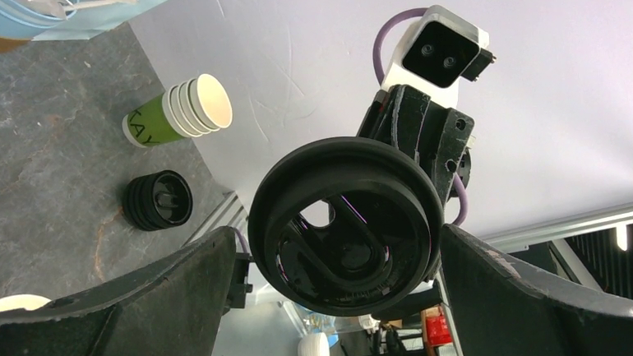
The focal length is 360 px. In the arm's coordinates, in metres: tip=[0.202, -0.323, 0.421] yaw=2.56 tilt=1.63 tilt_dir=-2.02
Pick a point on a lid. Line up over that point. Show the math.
Lid: pixel (348, 227)
Going straight down, the gripper lands at: (335, 231)
Offset right in the image ≈ -0.001 m
Offset up in the image ≈ -0.001 m
Image right, in the arm's axes = (cos(yaw), sin(yaw)) = (cos(2.56), sin(2.56)) = (-0.836, 0.549)
Image up, in the arm's axes = (-sin(yaw), cos(yaw)) = (-0.549, -0.836)
Move = offset right × image right + offset up × image up = -0.001 × (-0.836, 0.549) + (-0.001) × (-0.549, -0.836) = (0.001, 0.000) m
Goal = tip + move = (0.202, -0.323) + (0.001, 0.000) = (0.203, -0.323) m
Distance to move = √(0.001² + 0.000²) = 0.001 m
Lined up before the move (within 0.02 m)? 0.001 < 0.02, so yes
